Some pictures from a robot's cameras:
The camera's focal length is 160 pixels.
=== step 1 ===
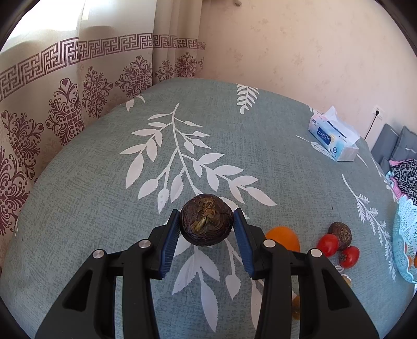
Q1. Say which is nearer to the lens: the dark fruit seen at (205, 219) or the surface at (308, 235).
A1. Checking the dark fruit seen at (205, 219) against the surface at (308, 235), the one with less depth is the dark fruit seen at (205, 219).

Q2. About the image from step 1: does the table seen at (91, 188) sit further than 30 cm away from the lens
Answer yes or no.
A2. no

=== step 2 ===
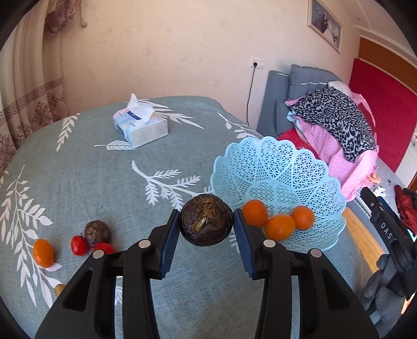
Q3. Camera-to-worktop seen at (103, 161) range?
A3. The depth of the worktop seen at (103, 161) is 27 cm.

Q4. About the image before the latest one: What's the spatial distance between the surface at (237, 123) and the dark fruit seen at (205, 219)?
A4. Measured in 3D, the distance from the surface at (237, 123) to the dark fruit seen at (205, 219) is 24 cm.

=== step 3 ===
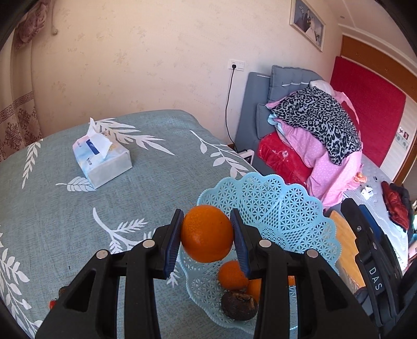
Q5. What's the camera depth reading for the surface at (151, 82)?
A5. The camera is separated from the surface at (151, 82) by 90 cm.

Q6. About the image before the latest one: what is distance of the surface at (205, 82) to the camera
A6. Relative to the camera, the surface at (205, 82) sits at a depth of 109 cm.

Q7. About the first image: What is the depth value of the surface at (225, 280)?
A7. The photo places the surface at (225, 280) at a depth of 12 cm.

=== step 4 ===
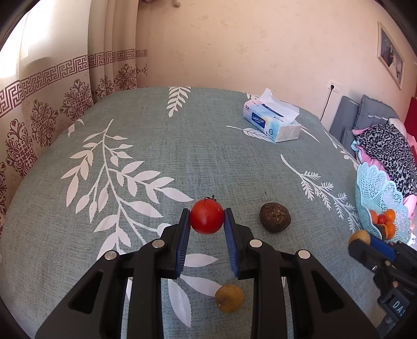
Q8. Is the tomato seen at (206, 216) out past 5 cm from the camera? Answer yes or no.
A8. yes

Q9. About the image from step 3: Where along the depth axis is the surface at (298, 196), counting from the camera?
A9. The range from the camera to the surface at (298, 196) is 22 cm.

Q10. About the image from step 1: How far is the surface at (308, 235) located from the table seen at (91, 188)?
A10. The Euclidean distance from the surface at (308, 235) to the table seen at (91, 188) measures 26 cm.

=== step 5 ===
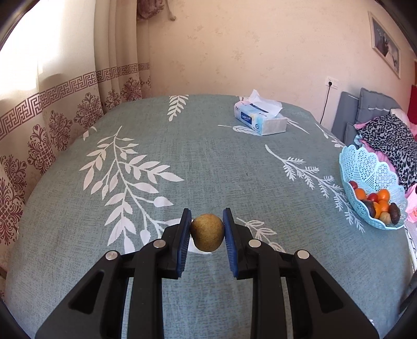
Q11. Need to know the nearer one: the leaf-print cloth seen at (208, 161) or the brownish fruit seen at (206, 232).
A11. Of the leaf-print cloth seen at (208, 161) and the brownish fruit seen at (206, 232), the one in front from the camera's view is the brownish fruit.

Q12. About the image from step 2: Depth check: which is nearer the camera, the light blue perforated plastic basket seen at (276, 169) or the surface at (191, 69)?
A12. In the comparison between the light blue perforated plastic basket seen at (276, 169) and the surface at (191, 69), the closer to the camera is the light blue perforated plastic basket seen at (276, 169).

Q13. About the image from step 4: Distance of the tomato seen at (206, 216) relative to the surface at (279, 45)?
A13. The direct distance between the surface at (279, 45) and the tomato seen at (206, 216) works out to 124 cm.

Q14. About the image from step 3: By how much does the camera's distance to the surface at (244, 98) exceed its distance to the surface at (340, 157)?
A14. The offset in depth of the surface at (244, 98) relative to the surface at (340, 157) is 58 cm.

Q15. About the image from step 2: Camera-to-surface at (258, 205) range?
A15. In camera coordinates, the surface at (258, 205) has a depth of 20 cm.

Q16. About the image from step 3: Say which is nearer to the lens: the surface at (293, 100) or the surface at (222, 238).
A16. Comparing the surface at (293, 100) with the surface at (222, 238), the nearer to the camera is the surface at (222, 238).

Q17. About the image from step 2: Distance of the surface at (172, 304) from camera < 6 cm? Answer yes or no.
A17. no

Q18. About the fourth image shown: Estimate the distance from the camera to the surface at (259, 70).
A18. The camera sees the surface at (259, 70) at a depth of 92 cm.

